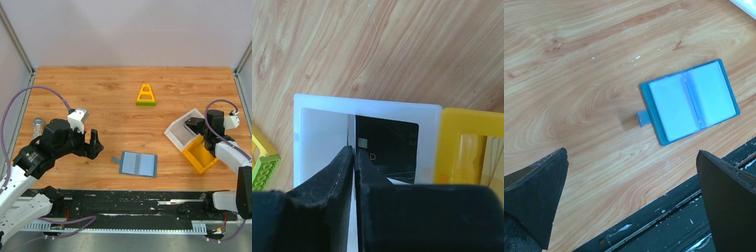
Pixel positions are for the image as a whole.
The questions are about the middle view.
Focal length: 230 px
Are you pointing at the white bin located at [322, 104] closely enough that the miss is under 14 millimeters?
No
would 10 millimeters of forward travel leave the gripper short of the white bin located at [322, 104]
Yes
